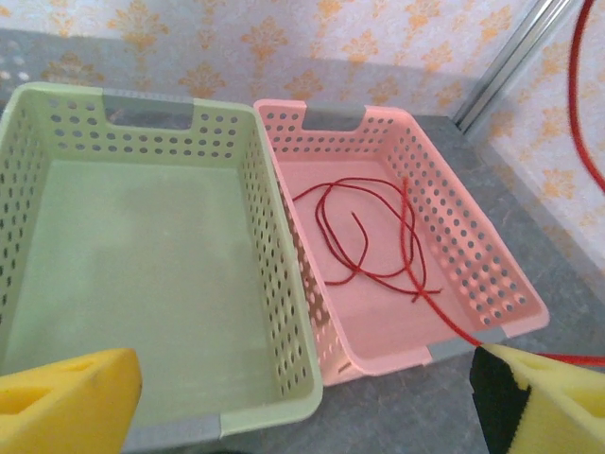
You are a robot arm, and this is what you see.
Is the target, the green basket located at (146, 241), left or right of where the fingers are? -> left
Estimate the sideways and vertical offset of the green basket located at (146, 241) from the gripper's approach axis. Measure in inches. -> 5.8 in left / 3.5 in down
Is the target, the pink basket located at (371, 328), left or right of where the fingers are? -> right
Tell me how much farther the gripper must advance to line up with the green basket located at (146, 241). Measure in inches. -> approx. 9.2 in
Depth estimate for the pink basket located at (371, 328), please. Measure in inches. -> approx. 14.2 in
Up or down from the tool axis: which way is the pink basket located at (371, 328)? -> down
